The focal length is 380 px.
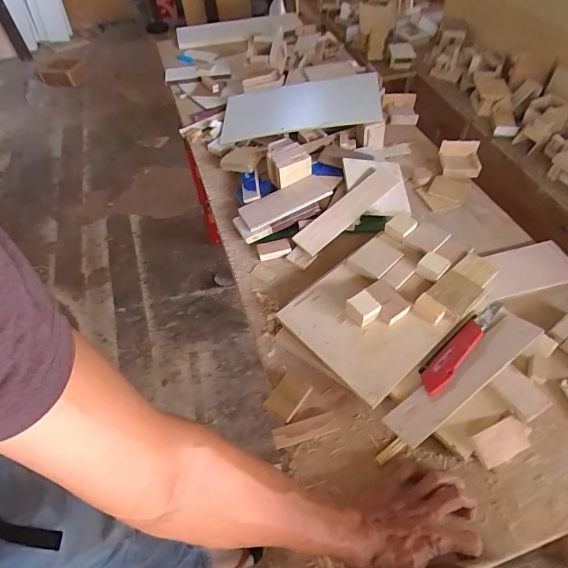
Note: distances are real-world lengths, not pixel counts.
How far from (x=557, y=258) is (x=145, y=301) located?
4.520 feet

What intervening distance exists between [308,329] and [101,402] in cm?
36.5

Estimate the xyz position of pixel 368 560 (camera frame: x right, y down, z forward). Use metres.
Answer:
(0.084, 0.276, 0.385)

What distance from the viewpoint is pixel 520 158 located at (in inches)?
31.85

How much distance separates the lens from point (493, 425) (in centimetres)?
47.6

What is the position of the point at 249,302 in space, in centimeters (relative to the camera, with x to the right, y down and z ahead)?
(-5.7, 3.0, 63.7)

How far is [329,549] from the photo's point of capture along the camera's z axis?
14.27 inches

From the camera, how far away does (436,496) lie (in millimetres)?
431

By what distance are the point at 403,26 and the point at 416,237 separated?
902 millimetres

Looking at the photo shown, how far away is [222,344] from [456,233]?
0.98 m

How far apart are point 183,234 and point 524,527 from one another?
1.58m

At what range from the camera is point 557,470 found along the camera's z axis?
468mm

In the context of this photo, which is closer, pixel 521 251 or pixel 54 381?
pixel 54 381

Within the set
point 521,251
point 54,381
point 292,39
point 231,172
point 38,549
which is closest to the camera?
point 54,381

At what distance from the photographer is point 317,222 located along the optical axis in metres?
0.69

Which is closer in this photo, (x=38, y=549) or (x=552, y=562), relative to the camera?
(x=38, y=549)

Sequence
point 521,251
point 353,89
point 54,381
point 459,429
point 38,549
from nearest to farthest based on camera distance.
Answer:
point 54,381 < point 459,429 < point 38,549 < point 521,251 < point 353,89

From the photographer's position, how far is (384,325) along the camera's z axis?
0.56 meters

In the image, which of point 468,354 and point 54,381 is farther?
point 468,354

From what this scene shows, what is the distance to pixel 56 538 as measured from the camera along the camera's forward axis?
0.56m

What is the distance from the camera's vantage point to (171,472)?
26.9 centimetres

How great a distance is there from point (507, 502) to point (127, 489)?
1.426 feet

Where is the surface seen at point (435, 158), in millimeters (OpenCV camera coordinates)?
(314, -261, 800)
